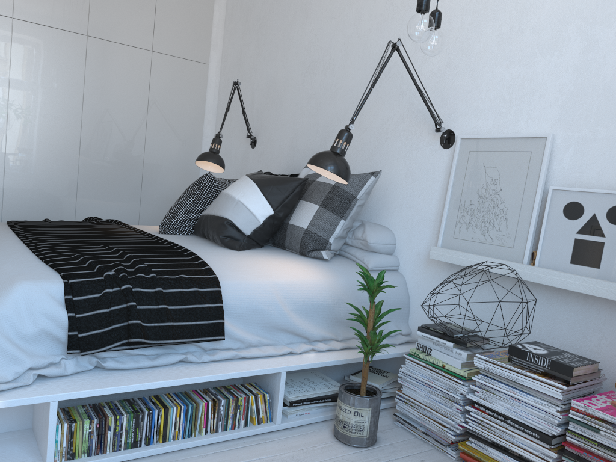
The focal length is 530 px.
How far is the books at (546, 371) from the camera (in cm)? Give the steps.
Opposite edges: (509, 361), (600, 375)
Real size ≈ 32.0 cm
Size in pixels = √((600 - 509)² + (375 - 361)²) = 92 px
Depth = focal length · real size / size in pixels = 530 · 32.0 / 92 = 184.3 cm
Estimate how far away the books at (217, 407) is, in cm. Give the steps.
Opposite edges: (169, 417), (269, 402)
Real size ≈ 38.7 cm
Size in pixels = √((269 - 169)² + (417 - 402)²) = 101 px
Depth = focal length · real size / size in pixels = 530 · 38.7 / 101 = 203.1 cm
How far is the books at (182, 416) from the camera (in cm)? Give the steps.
Opposite edges: (176, 393), (182, 438)
Real size ≈ 16.7 cm
Size in pixels = √((182 - 176)² + (438 - 393)²) = 45 px
Depth = focal length · real size / size in pixels = 530 · 16.7 / 45 = 196.7 cm
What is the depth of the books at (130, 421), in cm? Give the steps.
Opposite edges: (124, 399), (131, 448)
Real size ≈ 17.2 cm
Size in pixels = √((131 - 124)² + (448 - 399)²) = 49 px
Depth = focal length · real size / size in pixels = 530 · 17.2 / 49 = 186.0 cm
